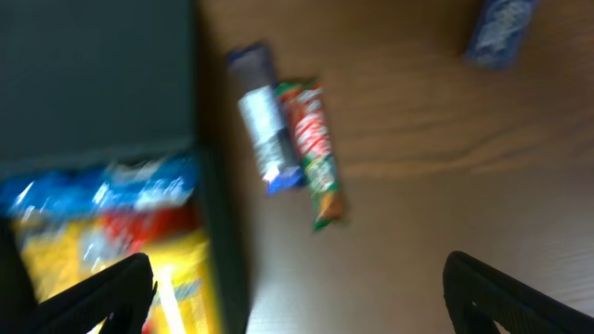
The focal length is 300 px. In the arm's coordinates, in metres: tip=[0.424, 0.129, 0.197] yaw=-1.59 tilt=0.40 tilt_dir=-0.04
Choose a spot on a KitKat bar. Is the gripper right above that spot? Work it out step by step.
KitKat bar: pixel (300, 96)
Spot straight below the gripper: (293, 194)
Error right in the image ≈ 0.005 m
Error up in the image ≈ 0.094 m
Image right, in the arm's axes = (cos(yaw), sin(yaw)) = (cos(-1.59), sin(-1.59)) = (-0.019, -1.000)
Image up, in the arm's axes = (-sin(yaw), cos(yaw)) = (1.000, -0.019)
Move = error right · image right + error up · image up = 0.005 · (-0.019, -1.000) + 0.094 · (1.000, -0.019) = (0.094, -0.007) m
Goal = tip + move = (0.424, 0.129) + (0.094, -0.007) = (0.518, 0.122) m
Distance to move = √(0.094² + (-0.007)²) = 0.094 m
Lined up (within 0.02 m)? 0.094 ≥ 0.02, so no
